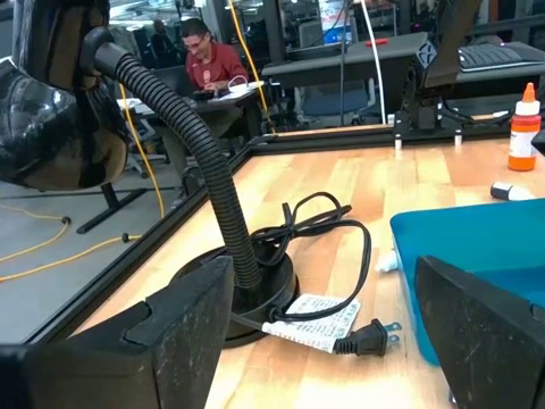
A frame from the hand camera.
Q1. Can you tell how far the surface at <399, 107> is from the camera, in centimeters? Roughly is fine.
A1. 102 cm.

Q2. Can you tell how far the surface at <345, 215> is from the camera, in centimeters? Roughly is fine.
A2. 49 cm.

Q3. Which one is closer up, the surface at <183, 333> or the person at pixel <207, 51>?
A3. The surface at <183, 333>.

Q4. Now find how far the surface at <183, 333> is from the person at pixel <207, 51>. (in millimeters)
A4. 2721 mm.

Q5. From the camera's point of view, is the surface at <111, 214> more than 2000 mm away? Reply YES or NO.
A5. YES.

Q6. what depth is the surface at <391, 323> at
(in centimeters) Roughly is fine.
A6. 31 cm.

